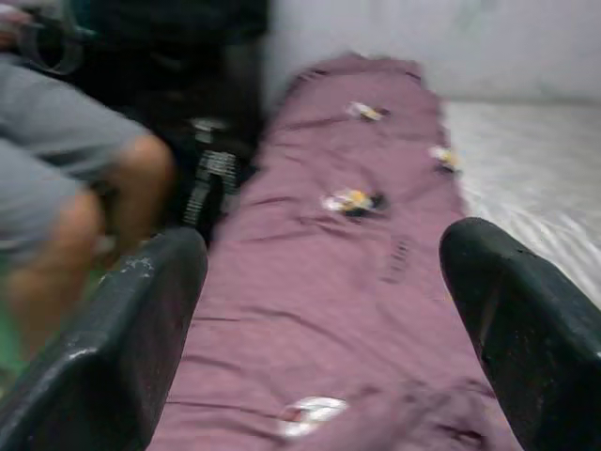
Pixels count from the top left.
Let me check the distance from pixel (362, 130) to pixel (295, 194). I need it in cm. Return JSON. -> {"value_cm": 35.5}
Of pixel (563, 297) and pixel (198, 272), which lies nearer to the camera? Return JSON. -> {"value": "pixel (563, 297)"}
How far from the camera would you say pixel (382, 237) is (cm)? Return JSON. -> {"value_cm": 65.4}
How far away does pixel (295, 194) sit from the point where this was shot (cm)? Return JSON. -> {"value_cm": 78.9}
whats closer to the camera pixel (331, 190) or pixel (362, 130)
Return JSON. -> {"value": "pixel (331, 190)"}
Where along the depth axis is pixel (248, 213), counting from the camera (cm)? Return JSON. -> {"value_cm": 75.6}
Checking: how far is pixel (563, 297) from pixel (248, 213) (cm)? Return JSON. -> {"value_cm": 71.0}
